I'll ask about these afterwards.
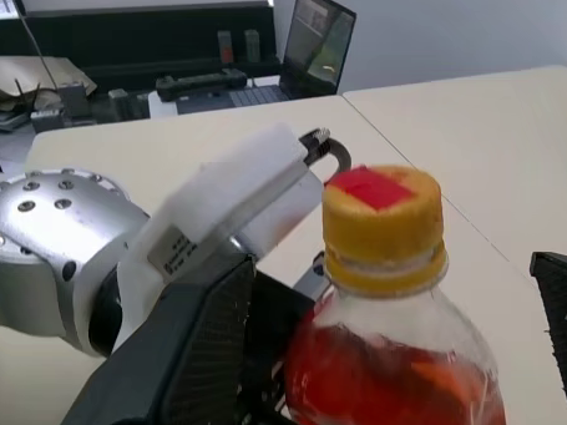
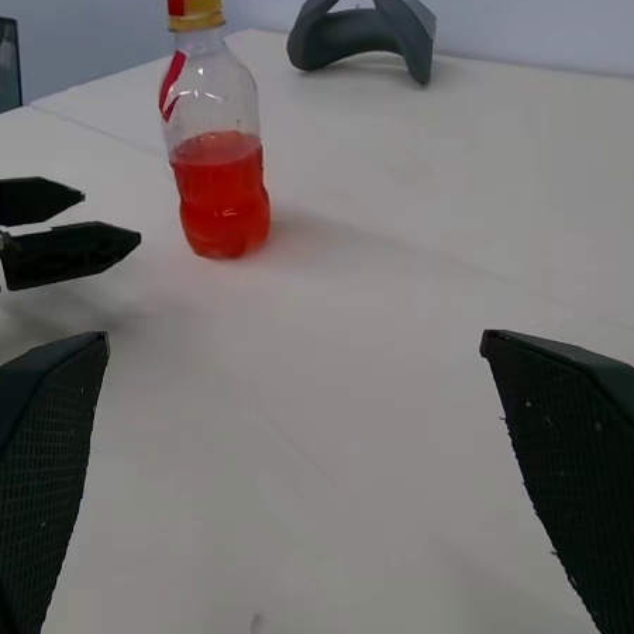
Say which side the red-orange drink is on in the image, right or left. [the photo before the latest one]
Right.
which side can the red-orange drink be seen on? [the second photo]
Left.
